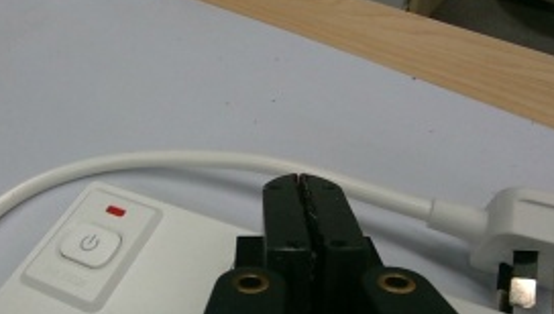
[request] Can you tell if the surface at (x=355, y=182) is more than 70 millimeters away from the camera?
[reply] yes
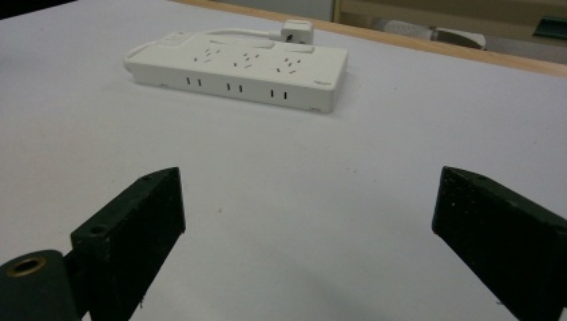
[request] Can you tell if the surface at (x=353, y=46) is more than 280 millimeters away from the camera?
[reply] yes
